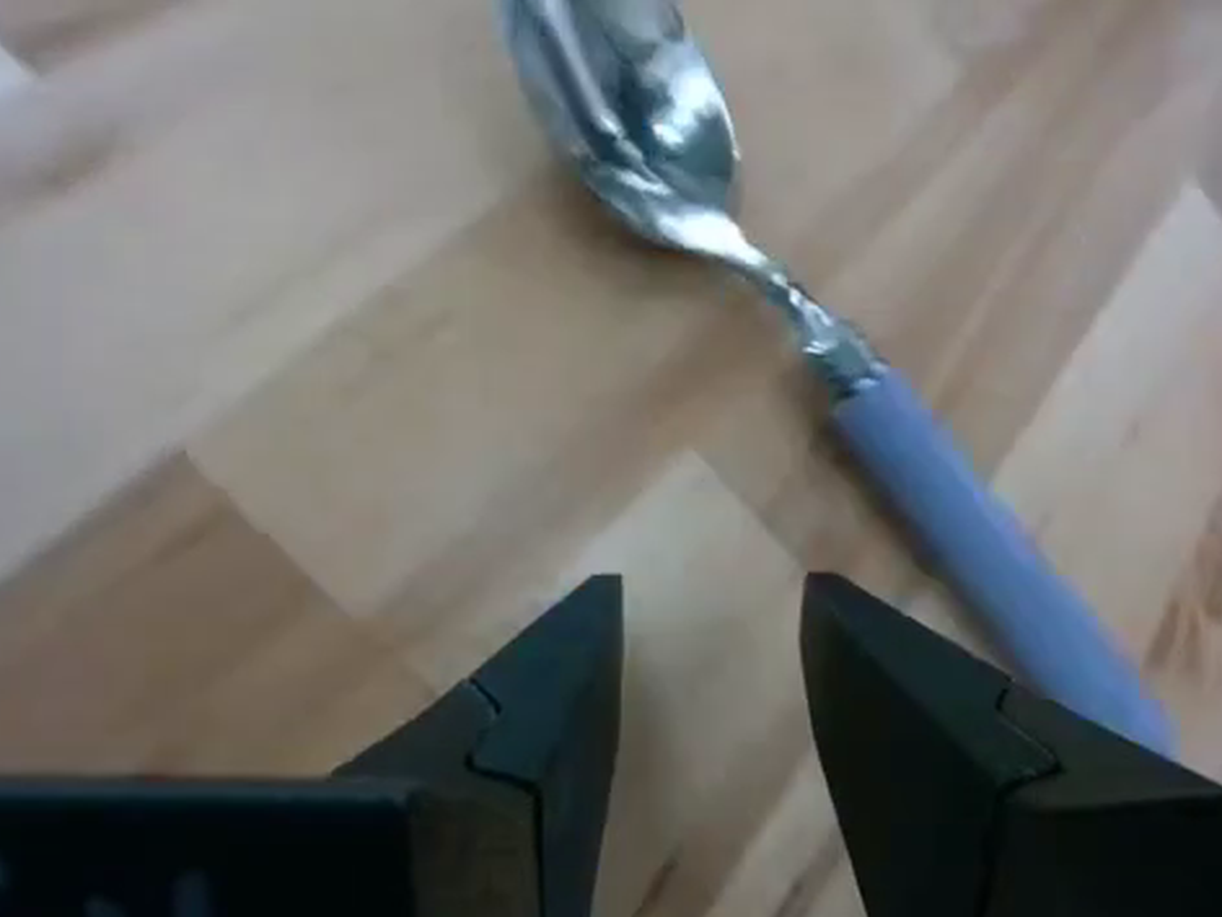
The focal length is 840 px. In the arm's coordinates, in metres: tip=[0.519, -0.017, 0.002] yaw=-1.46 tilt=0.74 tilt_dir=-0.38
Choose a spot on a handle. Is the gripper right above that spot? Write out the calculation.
Handle: pixel (1052, 638)
Spot straight below the gripper: (702, 619)
Offset right in the picture: about 0.056 m
Offset up in the picture: about -0.001 m
Picture right, in the arm's axes = (cos(yaw), sin(yaw)) = (cos(-1.46), sin(-1.46)) = (0.111, -0.994)
Picture up, in the arm's axes = (-sin(yaw), cos(yaw)) = (0.994, 0.111)
Move = offset right * picture right + offset up * picture up = 0.056 * (0.111, -0.994) + (-0.001) * (0.994, 0.111) = (0.005, -0.056) m
New position = tip + move = (0.519, -0.017) + (0.005, -0.056) = (0.524, -0.073) m
Length of the move = sqrt(0.005^2 + (-0.056)^2) = 0.056 m
Lined up (within 0.02 m)? 0.056 >= 0.02, so no
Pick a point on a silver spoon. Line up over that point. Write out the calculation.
Silver spoon: pixel (609, 60)
Spot straight below the gripper: (702, 619)
Offset right in the picture: about -0.021 m
Offset up in the picture: about 0.074 m
Picture right, in the arm's axes = (cos(yaw), sin(yaw)) = (cos(-1.46), sin(-1.46)) = (0.111, -0.994)
Picture up, in the arm's axes = (-sin(yaw), cos(yaw)) = (0.994, 0.111)
Move = offset right * picture right + offset up * picture up = -0.021 * (0.111, -0.994) + 0.074 * (0.994, 0.111) = (0.071, 0.029) m
New position = tip + move = (0.519, -0.017) + (0.071, 0.029) = (0.590, 0.012) m
Length of the move = sqrt(0.071^2 + 0.029^2) = 0.077 m
Lined up before moving (within 0.02 m)? 0.077 >= 0.02, so no
